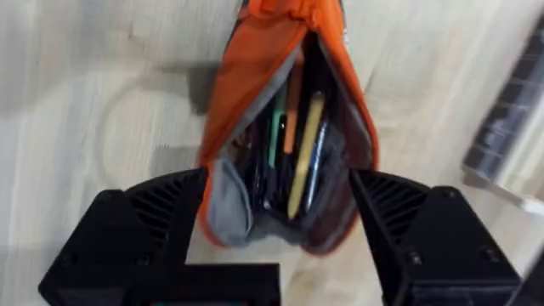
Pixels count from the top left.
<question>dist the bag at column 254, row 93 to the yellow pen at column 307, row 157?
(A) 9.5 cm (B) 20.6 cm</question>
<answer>(A) 9.5 cm</answer>
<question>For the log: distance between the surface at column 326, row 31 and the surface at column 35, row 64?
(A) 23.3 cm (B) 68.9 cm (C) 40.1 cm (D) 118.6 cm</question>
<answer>(A) 23.3 cm</answer>
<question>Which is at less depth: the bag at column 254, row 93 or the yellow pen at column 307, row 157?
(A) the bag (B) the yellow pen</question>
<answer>(A) the bag</answer>
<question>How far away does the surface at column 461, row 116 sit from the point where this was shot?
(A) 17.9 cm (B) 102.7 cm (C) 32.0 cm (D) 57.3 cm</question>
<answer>(C) 32.0 cm</answer>
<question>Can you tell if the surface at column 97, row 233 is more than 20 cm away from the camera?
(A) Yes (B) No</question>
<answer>(B) No</answer>
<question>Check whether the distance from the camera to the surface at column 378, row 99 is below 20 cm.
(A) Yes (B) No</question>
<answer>(B) No</answer>
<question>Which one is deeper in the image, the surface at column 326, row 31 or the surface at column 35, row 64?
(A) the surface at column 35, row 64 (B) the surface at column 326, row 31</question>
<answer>(A) the surface at column 35, row 64</answer>
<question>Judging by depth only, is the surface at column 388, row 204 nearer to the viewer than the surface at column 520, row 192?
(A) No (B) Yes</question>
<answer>(B) Yes</answer>
